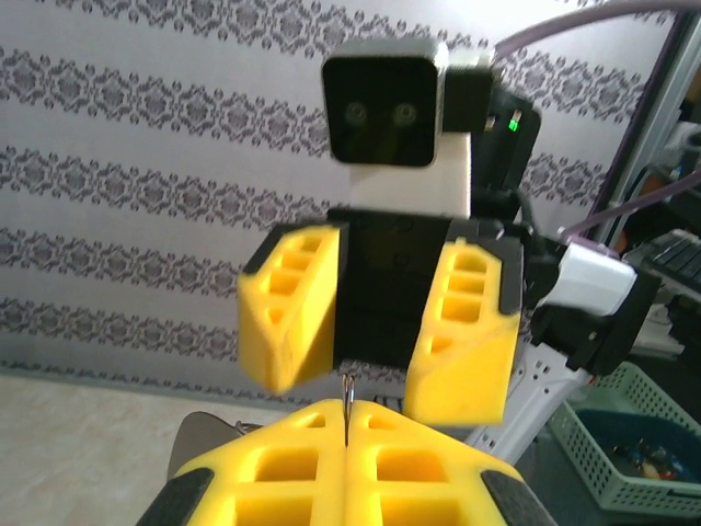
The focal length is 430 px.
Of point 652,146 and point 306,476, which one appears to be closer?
point 306,476

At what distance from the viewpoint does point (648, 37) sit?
60.7cm

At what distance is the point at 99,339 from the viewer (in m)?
0.782

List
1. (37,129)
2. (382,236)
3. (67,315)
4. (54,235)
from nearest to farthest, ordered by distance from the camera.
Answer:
(382,236), (37,129), (54,235), (67,315)

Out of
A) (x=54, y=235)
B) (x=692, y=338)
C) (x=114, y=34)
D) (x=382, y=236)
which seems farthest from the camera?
(x=692, y=338)

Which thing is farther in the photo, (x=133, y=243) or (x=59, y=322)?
(x=59, y=322)

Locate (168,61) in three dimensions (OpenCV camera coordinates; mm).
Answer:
(-246, -287, 599)

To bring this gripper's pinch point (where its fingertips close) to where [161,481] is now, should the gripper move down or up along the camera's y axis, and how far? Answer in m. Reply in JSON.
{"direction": "down", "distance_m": 0.267}

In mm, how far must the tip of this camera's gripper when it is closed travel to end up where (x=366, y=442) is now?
22

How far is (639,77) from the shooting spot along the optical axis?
0.628m

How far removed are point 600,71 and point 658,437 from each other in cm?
69.0

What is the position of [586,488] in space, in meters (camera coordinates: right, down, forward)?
(0.413, 0.376, 0.722)

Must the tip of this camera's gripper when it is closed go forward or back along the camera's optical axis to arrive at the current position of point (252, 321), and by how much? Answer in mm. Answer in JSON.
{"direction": "forward", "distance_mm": 34}

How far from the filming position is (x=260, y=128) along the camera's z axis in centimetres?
64.0

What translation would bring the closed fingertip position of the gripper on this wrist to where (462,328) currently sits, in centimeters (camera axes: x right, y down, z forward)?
(3.2, -1.8, 2.3)

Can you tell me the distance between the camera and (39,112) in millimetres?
622

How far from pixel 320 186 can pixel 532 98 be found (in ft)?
1.130

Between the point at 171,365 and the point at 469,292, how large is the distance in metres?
0.786

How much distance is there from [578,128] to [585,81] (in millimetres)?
67

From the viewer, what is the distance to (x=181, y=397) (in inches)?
31.19

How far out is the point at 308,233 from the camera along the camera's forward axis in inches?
6.34

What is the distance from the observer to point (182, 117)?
630 millimetres

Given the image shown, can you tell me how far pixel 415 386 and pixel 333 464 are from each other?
0.045 m

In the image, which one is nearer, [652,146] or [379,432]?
[379,432]

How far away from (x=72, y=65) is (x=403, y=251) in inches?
25.41

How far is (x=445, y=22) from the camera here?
0.588 m

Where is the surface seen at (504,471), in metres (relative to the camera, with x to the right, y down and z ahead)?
(0.024, 0.031, 0.064)
